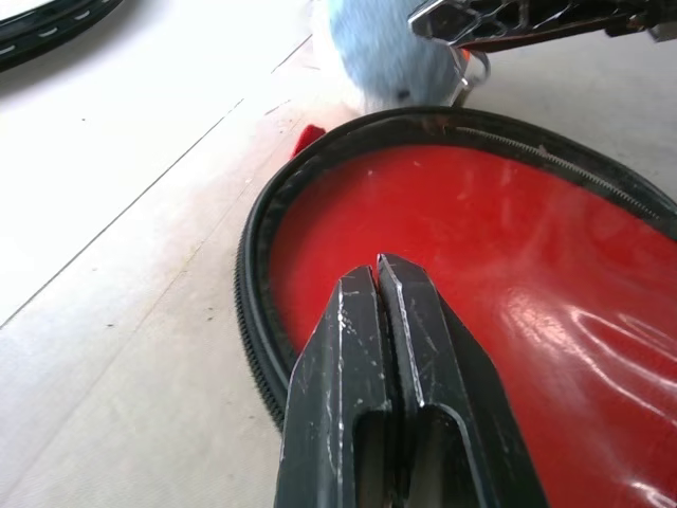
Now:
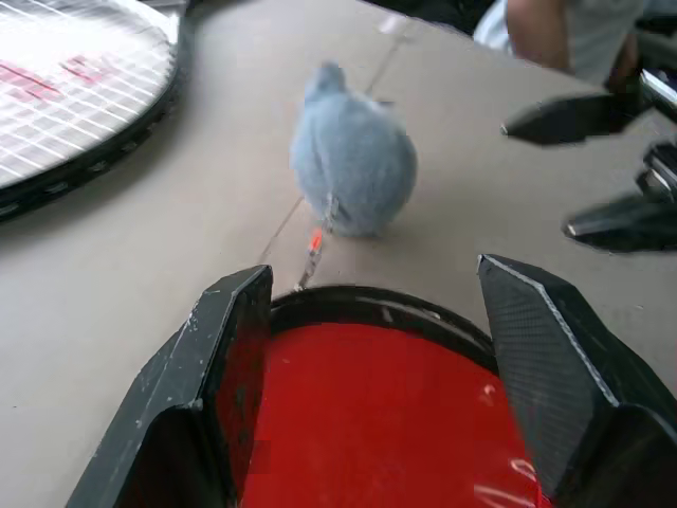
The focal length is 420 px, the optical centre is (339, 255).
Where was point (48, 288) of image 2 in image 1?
out of view
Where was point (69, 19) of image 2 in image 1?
out of view
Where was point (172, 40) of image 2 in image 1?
out of view
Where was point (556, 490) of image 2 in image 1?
on the gripper
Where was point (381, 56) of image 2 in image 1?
out of view
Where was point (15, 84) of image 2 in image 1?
out of view
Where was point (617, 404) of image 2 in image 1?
on the gripper
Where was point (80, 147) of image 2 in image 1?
out of view
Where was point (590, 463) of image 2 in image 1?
on the gripper
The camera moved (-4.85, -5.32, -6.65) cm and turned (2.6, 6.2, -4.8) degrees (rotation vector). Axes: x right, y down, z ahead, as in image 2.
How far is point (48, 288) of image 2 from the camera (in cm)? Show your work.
Same point in image 1: out of view, so can't triangulate
Estimated depth ≈ 19.3 cm
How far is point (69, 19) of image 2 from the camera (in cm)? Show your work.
Same point in image 1: out of view, so can't triangulate
Estimated depth ≈ 34.1 cm
